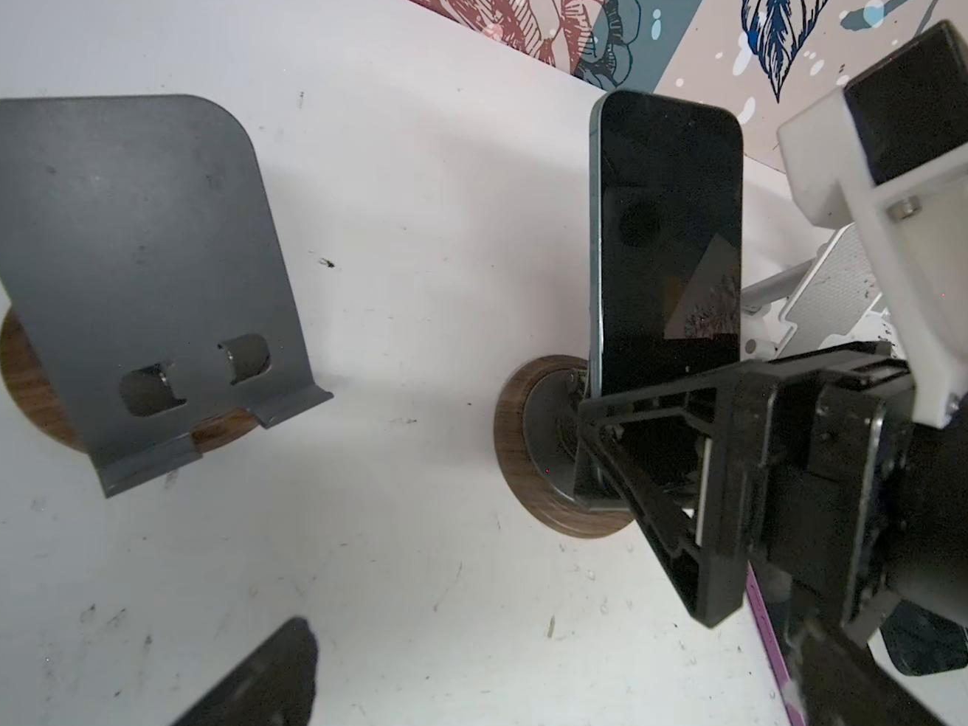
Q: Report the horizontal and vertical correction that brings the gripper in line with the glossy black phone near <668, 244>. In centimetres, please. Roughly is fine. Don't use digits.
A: right five centimetres; up four centimetres
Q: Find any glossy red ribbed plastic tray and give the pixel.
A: glossy red ribbed plastic tray not visible
